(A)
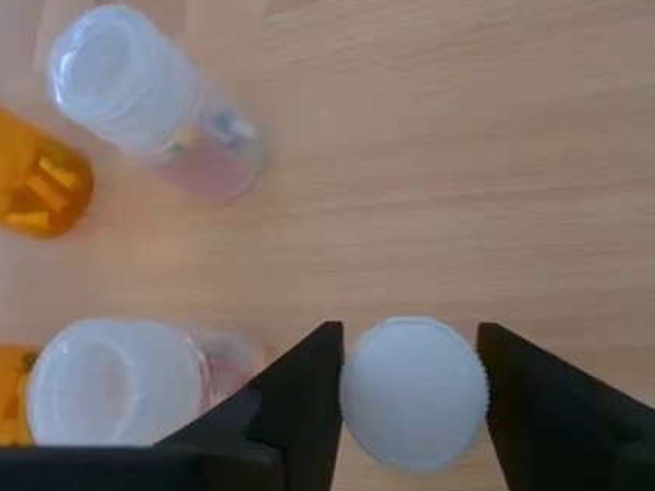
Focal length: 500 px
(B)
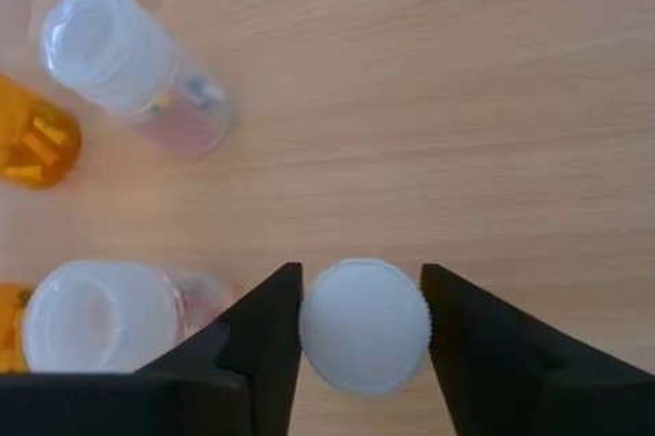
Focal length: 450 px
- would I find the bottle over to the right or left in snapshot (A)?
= left
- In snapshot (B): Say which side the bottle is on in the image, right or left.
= left
